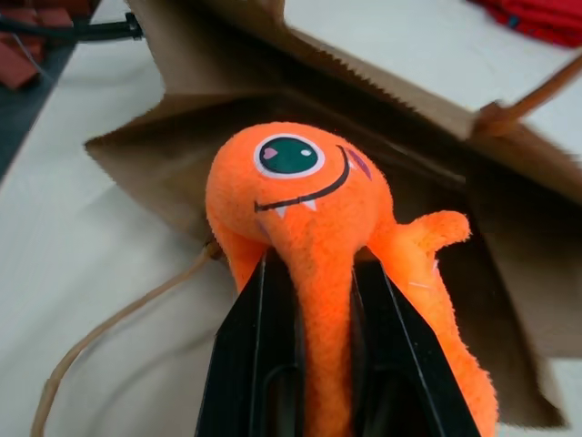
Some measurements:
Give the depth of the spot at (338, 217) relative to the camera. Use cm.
The spot at (338, 217) sits about 8.1 cm away.
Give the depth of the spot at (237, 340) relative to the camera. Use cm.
That's 6.2 cm.
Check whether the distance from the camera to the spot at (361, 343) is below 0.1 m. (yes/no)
yes
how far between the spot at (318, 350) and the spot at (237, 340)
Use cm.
approx 1.6 cm
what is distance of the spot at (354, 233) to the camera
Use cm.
It's about 8.2 cm away.
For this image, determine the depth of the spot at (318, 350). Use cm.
About 6.7 cm from the camera.
